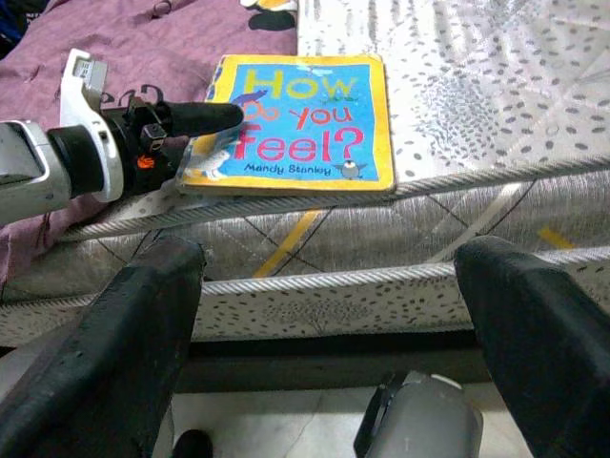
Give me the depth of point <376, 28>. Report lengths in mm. 427 millimetres
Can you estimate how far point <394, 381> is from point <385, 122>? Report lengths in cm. 20.9 centimetres
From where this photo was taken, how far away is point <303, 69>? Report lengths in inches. 15.2 inches
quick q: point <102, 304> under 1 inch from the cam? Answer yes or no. no
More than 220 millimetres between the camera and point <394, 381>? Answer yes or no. yes
